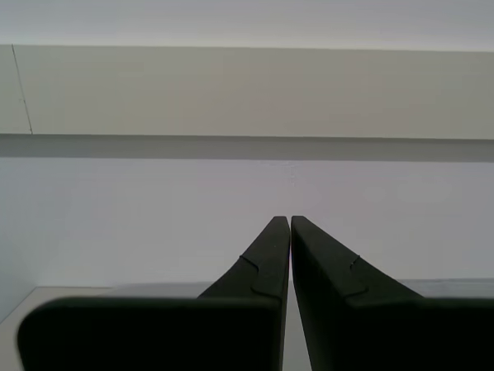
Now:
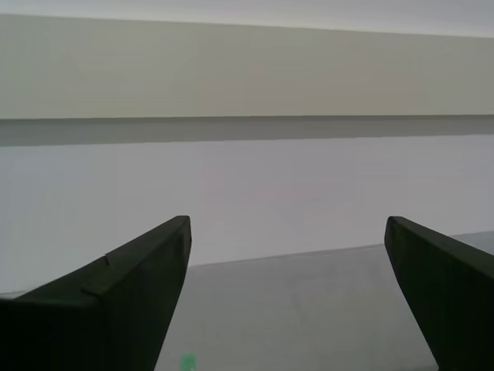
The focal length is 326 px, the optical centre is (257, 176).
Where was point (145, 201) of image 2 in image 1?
[220, 212]
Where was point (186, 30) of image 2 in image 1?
[270, 52]
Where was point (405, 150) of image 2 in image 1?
out of view
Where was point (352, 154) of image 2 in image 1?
[433, 176]
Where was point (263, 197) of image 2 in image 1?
[334, 216]
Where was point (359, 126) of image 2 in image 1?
[443, 147]
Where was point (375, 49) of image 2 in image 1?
[465, 67]
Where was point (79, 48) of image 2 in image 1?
[174, 71]
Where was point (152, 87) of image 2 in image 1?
[235, 105]
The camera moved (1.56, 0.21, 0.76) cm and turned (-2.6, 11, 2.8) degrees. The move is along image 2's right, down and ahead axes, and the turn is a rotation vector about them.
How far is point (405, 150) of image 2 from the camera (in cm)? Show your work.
In image 1: out of view, so can't triangulate
Depth ≈ 56.1 cm
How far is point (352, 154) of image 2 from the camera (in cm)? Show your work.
In image 1: (433, 176)
Lens distortion: small
Corrected for the turn = (433, 176) rotated by (2.6, -11, -2.8) degrees = (359, 155)
Parallax in x = 359 - 352 = 7 px, too small to triangulate
Depth ≈ 54.0 cm
